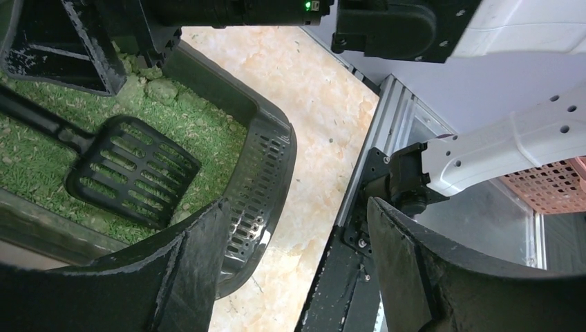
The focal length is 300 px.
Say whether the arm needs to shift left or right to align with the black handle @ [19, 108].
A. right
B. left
B. left
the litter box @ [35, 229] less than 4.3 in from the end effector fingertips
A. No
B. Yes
A. No
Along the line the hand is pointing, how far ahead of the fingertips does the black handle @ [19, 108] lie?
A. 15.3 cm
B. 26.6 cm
A. 15.3 cm
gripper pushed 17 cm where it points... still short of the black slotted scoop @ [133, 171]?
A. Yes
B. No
B. No
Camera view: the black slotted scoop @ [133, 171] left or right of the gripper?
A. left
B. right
A. left
